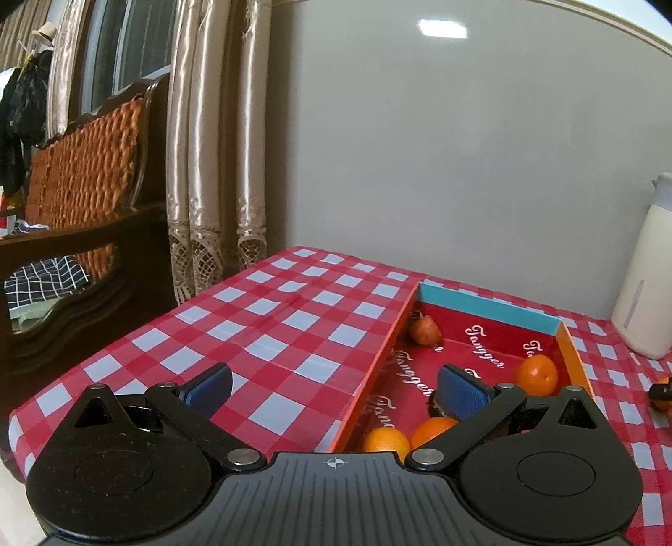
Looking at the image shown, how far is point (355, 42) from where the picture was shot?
0.44m

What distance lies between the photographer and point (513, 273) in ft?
1.55

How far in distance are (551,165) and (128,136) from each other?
863 millimetres

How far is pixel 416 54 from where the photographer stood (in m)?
0.41

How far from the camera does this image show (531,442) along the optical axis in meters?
0.06

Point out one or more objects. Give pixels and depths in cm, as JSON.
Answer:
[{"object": "red box", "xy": [489, 309], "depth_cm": 29.4}, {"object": "reddish fruit", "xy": [425, 330], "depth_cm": 30.1}, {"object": "wooden chair", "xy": [84, 202], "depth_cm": 66.9}]

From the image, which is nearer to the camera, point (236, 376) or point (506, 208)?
point (236, 376)

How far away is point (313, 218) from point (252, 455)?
57.3 centimetres

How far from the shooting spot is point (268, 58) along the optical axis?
46.0cm

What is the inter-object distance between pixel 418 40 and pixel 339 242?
1.352 feet

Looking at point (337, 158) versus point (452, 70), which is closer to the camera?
point (452, 70)

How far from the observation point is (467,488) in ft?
0.16

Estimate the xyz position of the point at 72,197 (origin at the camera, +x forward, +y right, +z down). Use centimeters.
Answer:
(73.1, -86.6, -30.8)

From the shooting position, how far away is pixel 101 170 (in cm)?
61.5

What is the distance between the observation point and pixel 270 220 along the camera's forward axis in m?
0.65

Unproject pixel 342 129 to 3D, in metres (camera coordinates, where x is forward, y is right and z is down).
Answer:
(0.515, 0.014, -0.291)

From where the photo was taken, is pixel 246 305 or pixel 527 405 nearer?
pixel 527 405

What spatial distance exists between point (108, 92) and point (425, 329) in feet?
5.94
